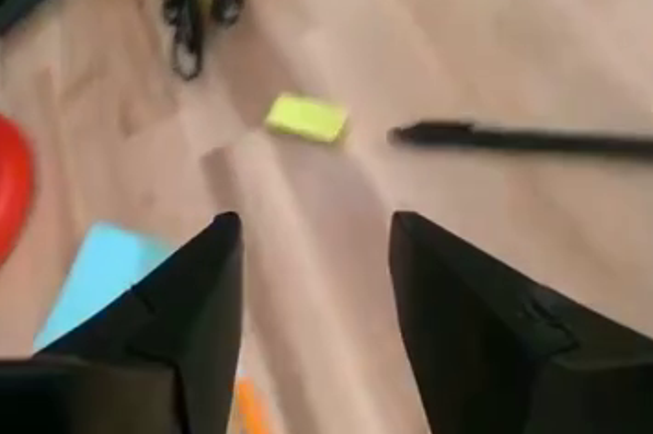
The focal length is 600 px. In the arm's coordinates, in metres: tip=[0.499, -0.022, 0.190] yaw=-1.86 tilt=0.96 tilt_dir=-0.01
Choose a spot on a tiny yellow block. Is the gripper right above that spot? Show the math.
Tiny yellow block: pixel (304, 116)
Going straight down, the gripper lands at: (449, 389)
Gap right in the image ≈ -0.056 m
Gap up in the image ≈ 0.146 m
Image right, in the arm's axes = (cos(yaw), sin(yaw)) = (cos(-1.86), sin(-1.86)) = (-0.285, -0.958)
Image up, in the arm's axes = (-sin(yaw), cos(yaw)) = (0.958, -0.285)
Move = gap right × image right + gap up × image up = -0.056 × (-0.285, -0.958) + 0.146 × (0.958, -0.285) = (0.156, 0.012) m
New position = tip + move = (0.499, -0.022) + (0.156, 0.012) = (0.655, -0.010) m
Length of the move = √(0.156² + 0.012²) = 0.156 m
Lined up (within 0.02 m)? 0.156 ≥ 0.02, so no
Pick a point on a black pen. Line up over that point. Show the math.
Black pen: pixel (431, 133)
Going straight down, the gripper lands at: (449, 389)
Gap right in the image ≈ 0.011 m, ignoring height (the point only appears left of the landing spot because of the viewpoint)
Gap up in the image ≈ 0.121 m
Image right, in the arm's axes = (cos(yaw), sin(yaw)) = (cos(-1.86), sin(-1.86)) = (-0.285, -0.958)
Image up, in the arm's axes = (-sin(yaw), cos(yaw)) = (0.958, -0.285)
Move = gap right × image right + gap up × image up = 0.011 × (-0.285, -0.958) + 0.121 × (0.958, -0.285) = (0.113, -0.045) m
New position = tip + move = (0.499, -0.022) + (0.113, -0.045) = (0.612, -0.067) m
Length of the move = √(0.113² + (-0.045)²) = 0.122 m
Lined up before the move (within 0.02 m)? 0.122 ≥ 0.02, so no
